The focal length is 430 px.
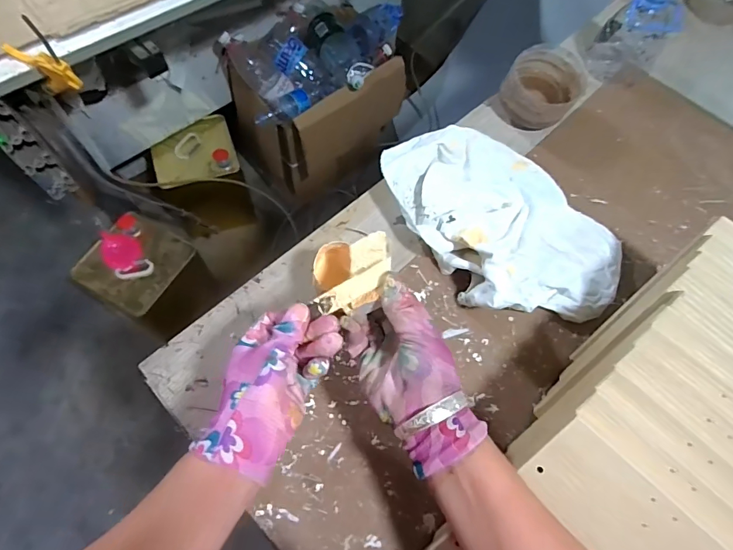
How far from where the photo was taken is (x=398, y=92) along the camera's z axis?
1347mm

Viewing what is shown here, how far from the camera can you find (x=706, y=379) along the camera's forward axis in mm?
342

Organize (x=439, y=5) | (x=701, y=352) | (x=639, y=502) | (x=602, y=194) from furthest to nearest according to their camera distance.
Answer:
1. (x=439, y=5)
2. (x=602, y=194)
3. (x=701, y=352)
4. (x=639, y=502)

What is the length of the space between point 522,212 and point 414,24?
145.4 centimetres

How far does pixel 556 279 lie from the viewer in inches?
19.71

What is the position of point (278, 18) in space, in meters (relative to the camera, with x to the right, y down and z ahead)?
(-0.260, -0.754, 1.251)

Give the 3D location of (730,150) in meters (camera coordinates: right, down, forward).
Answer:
(0.533, -0.183, 0.623)

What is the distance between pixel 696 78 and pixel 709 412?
625mm

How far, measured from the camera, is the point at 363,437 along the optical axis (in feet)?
1.389

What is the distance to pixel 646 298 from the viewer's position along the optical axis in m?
0.417

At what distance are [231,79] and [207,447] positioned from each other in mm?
1268

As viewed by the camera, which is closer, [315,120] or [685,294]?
[685,294]

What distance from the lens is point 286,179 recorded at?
4.789 ft

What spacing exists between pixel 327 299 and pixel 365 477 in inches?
7.21

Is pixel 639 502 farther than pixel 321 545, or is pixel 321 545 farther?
pixel 321 545

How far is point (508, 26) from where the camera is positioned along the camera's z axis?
142.5 centimetres

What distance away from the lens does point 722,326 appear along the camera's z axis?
0.362 metres

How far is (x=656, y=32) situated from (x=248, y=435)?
0.754 meters

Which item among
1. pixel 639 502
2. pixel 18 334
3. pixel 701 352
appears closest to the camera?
pixel 639 502

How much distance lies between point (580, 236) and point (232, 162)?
3.517 ft

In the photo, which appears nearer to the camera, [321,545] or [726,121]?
[321,545]

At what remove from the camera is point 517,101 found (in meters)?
0.596

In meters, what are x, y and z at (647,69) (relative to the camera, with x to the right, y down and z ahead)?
(0.454, -0.331, 0.688)
